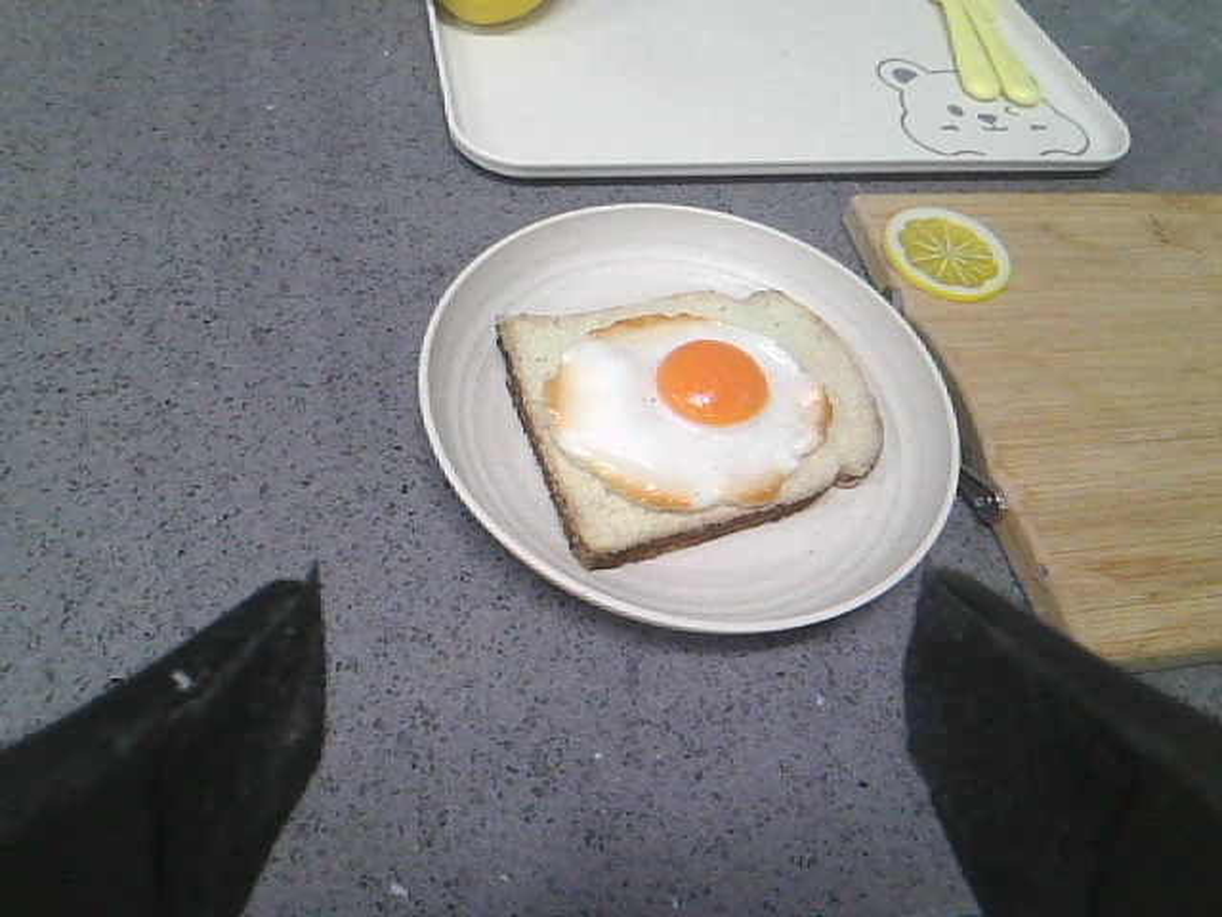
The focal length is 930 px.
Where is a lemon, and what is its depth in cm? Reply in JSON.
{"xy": [940, 249], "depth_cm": 42.9}
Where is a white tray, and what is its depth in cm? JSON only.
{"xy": [587, 86], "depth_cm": 49.4}
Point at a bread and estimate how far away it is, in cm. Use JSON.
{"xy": [613, 530], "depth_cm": 30.8}
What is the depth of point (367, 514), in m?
0.317
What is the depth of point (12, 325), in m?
0.344
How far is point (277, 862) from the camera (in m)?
0.248
